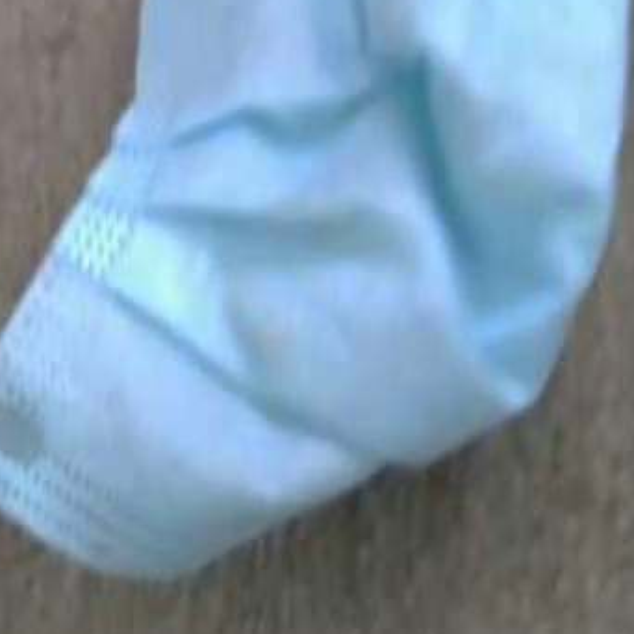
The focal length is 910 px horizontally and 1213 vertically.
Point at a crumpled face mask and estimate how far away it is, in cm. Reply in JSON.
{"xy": [349, 177], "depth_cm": 12.9}
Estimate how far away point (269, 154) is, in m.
0.134
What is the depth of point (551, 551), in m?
0.139
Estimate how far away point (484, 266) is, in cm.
12.4
